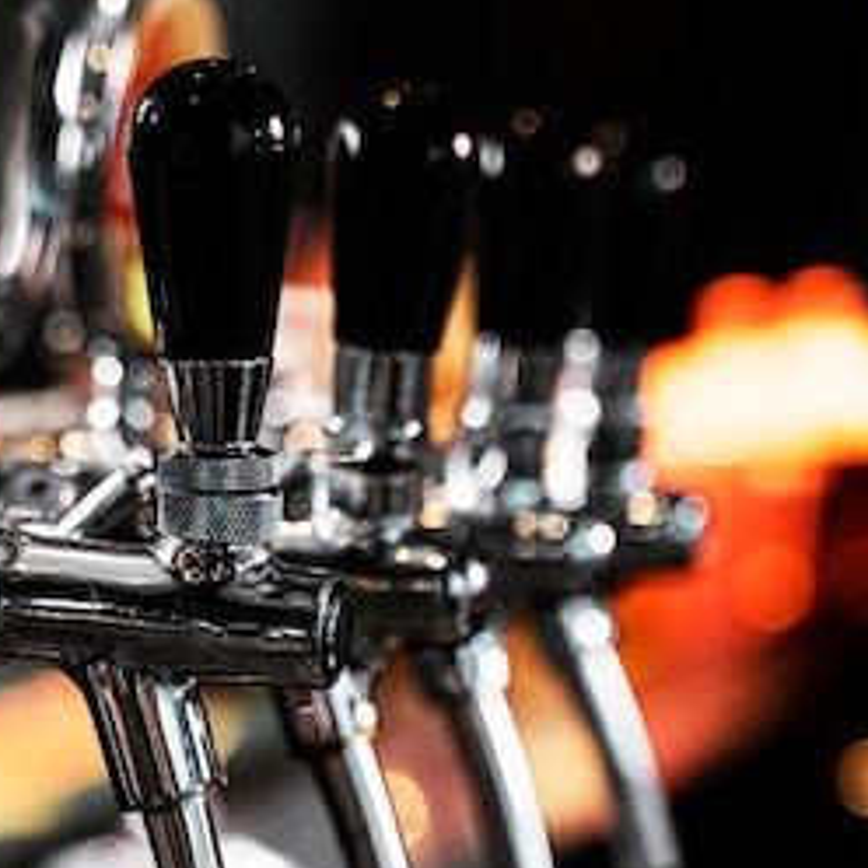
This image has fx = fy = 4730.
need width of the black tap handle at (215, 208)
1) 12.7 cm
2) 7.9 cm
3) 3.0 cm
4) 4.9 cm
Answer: 3
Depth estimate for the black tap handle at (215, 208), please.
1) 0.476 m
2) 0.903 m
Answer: 2
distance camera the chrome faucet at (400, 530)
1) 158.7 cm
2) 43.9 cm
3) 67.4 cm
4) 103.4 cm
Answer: 4
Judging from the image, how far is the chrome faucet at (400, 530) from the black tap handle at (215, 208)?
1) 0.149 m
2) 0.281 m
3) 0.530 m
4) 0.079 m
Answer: 1
